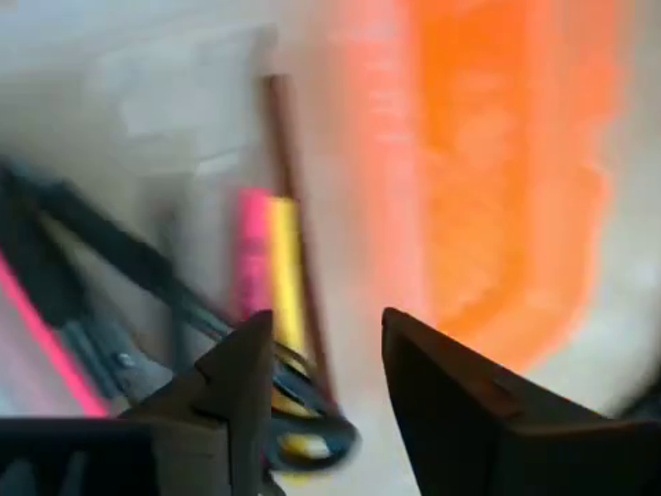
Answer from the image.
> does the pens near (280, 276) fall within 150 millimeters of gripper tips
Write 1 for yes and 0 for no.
1
